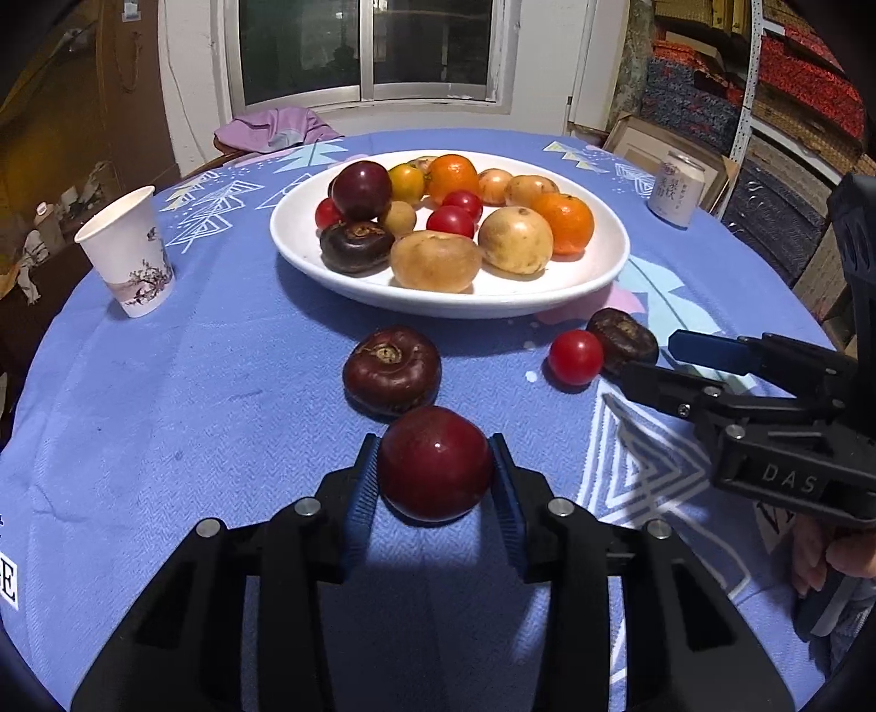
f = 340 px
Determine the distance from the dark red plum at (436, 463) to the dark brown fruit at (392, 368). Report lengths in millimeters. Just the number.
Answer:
51
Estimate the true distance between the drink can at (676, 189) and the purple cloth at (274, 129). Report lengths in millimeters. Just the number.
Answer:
1030
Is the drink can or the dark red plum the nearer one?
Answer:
dark red plum
